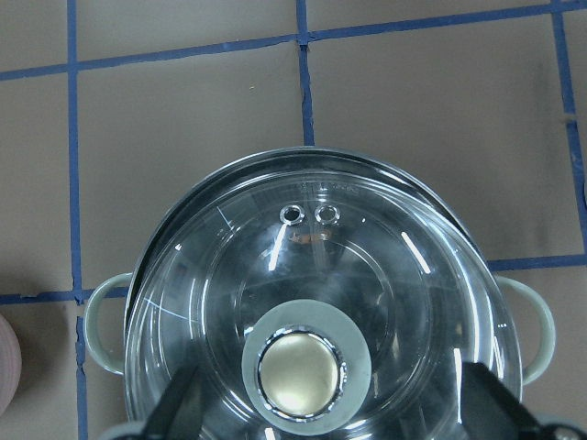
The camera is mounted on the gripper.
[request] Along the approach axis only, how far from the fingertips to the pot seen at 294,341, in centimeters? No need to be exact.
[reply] 5
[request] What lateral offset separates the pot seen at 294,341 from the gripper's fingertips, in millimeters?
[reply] left 12
